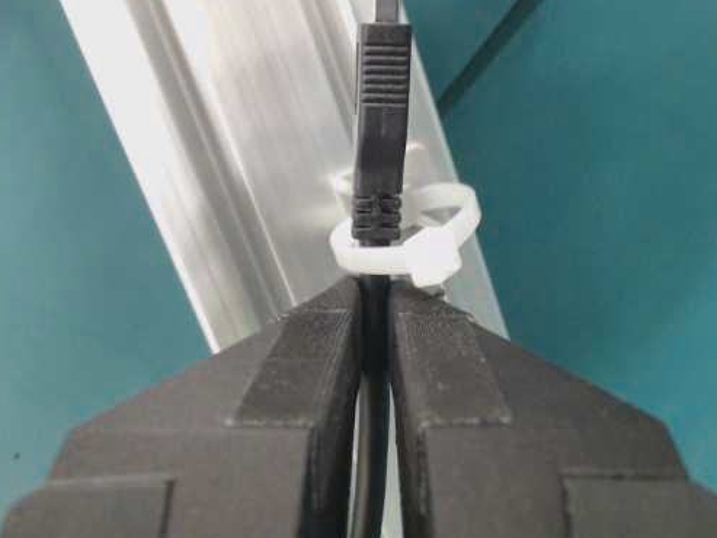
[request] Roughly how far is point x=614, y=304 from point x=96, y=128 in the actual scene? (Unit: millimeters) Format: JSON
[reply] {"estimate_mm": 135}
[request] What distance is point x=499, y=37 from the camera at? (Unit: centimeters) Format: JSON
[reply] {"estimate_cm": 22.4}
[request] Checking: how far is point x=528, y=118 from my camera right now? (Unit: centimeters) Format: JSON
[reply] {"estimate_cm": 22.9}
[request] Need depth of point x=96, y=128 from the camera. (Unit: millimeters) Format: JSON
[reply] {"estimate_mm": 208}
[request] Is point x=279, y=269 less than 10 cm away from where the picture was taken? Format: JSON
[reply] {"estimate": false}
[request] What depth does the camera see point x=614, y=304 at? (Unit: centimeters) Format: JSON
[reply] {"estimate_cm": 24.4}
